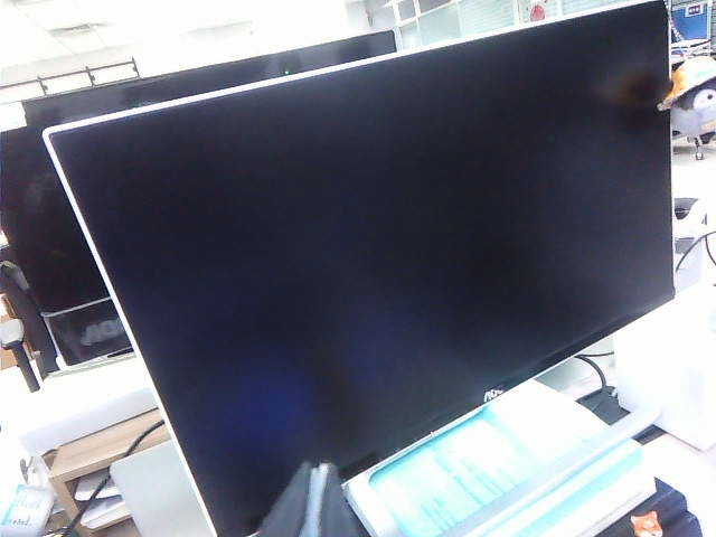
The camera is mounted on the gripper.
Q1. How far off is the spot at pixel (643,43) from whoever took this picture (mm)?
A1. 465 mm

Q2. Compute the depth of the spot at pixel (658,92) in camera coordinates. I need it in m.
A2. 0.488 m

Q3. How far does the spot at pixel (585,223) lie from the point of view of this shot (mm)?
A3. 490 mm

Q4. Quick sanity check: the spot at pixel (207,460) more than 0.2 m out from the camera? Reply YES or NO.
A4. YES

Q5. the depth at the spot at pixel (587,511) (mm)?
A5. 483 mm

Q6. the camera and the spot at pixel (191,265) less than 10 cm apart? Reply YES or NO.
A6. NO

